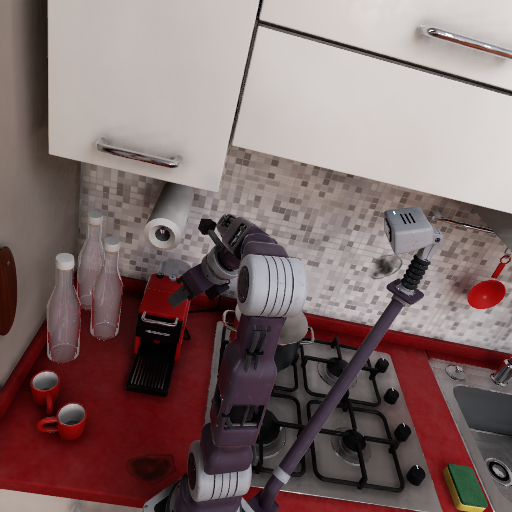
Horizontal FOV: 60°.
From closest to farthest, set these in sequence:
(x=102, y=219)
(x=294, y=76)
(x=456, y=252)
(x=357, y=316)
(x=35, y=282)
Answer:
(x=294, y=76) → (x=35, y=282) → (x=102, y=219) → (x=456, y=252) → (x=357, y=316)

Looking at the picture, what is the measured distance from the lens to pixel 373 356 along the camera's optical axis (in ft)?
4.427

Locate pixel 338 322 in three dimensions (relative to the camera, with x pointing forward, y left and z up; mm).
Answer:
(1388, -260, -209)

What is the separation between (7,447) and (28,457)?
4.8cm

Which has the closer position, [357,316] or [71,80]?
[71,80]

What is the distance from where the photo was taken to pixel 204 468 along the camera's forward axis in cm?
62.6

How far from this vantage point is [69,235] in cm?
116.3

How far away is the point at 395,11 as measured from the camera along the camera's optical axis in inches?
25.46

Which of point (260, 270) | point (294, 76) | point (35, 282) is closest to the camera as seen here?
point (260, 270)

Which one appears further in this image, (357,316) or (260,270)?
(357,316)

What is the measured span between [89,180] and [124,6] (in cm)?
58.8

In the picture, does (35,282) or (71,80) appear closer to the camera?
(71,80)

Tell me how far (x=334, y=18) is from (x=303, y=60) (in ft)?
0.235

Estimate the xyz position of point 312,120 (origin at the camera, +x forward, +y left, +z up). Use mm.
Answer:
(733, -94, 225)

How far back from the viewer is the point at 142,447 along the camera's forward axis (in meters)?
0.933

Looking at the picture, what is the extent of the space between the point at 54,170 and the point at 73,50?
1.138ft

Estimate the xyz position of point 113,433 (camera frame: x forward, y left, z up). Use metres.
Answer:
(0.943, 0.305, -0.380)

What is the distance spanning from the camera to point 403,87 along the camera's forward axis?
704 mm

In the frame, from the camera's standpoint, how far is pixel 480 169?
77.6 cm

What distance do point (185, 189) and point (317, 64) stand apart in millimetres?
480

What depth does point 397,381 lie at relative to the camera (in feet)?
4.210

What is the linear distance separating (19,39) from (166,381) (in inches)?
29.83

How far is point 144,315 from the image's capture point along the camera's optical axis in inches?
37.30
